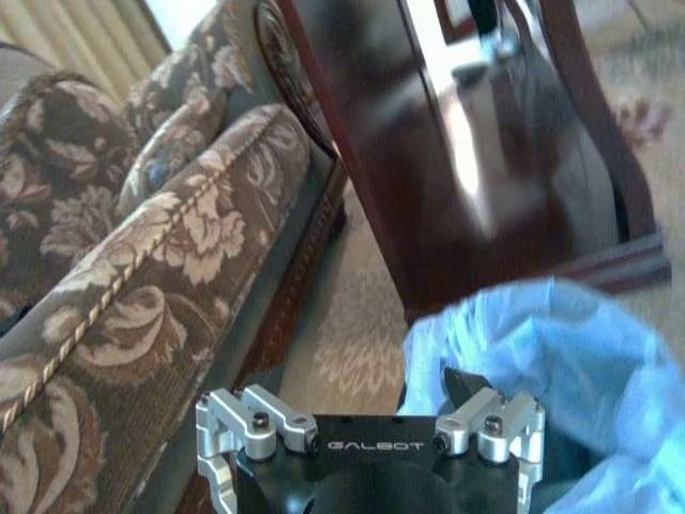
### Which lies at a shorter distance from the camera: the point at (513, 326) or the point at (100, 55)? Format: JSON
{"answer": "point at (513, 326)"}

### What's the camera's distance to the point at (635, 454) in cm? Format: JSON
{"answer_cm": 21.6}

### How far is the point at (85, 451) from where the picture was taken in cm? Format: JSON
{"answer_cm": 42.1}

